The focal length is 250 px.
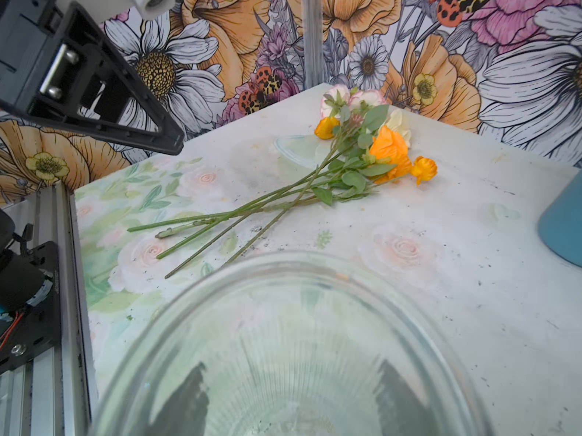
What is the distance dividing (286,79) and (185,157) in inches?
15.89

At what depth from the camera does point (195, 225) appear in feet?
1.258

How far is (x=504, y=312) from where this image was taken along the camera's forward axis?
0.850 feet

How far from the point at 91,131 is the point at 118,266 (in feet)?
0.920

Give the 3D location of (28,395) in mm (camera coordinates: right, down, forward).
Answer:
(-290, 183, 264)

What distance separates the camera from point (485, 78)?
0.466 metres

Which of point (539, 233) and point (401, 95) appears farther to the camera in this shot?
point (401, 95)

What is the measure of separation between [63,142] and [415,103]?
787 millimetres

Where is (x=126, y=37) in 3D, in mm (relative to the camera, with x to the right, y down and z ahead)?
(-332, -339, 521)

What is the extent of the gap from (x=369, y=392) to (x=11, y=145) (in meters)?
0.729

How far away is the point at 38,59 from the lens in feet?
0.443

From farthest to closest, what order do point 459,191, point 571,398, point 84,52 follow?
point 459,191 > point 571,398 > point 84,52

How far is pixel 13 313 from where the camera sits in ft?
1.042

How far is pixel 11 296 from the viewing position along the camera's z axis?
30.5 cm

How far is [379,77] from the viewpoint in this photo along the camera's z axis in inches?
25.50

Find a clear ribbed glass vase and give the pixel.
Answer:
(291, 303)

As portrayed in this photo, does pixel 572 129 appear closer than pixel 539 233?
No

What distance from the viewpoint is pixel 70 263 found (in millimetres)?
388
